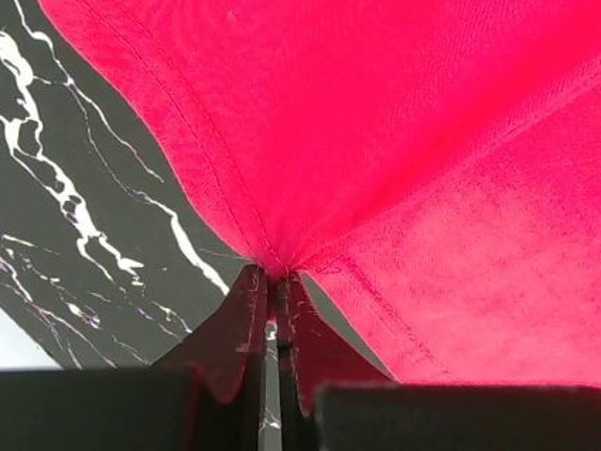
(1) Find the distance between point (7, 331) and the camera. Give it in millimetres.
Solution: I'd say 311 mm.
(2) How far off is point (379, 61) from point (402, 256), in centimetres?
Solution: I'd say 7.0 cm.
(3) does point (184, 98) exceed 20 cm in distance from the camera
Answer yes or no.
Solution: no
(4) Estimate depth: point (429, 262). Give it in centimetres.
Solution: Roughly 18.6 cm.
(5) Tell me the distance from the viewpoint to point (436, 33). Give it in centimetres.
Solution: Somewhere near 13.8 cm.
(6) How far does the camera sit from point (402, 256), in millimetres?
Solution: That's 188 mm.
